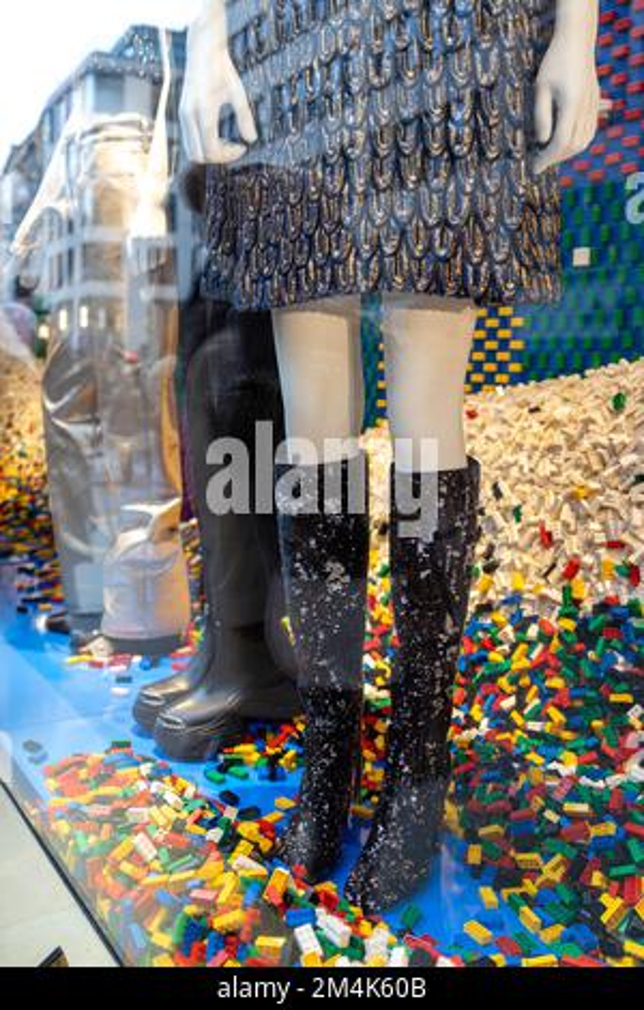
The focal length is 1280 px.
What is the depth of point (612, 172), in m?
1.36
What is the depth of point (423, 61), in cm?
130.0
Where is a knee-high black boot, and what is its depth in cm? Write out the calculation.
Position in the image: (419, 686)
Endpoints: (389, 905), (449, 471)
Size in pixels = √((449 − 389)² + (905 − 471)²) = 438 px
True size ≈ 49.0 cm
Depth = focal length × true size / size in pixels = 1280 × 49.0 / 438 = 143.2 cm
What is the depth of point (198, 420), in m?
1.76
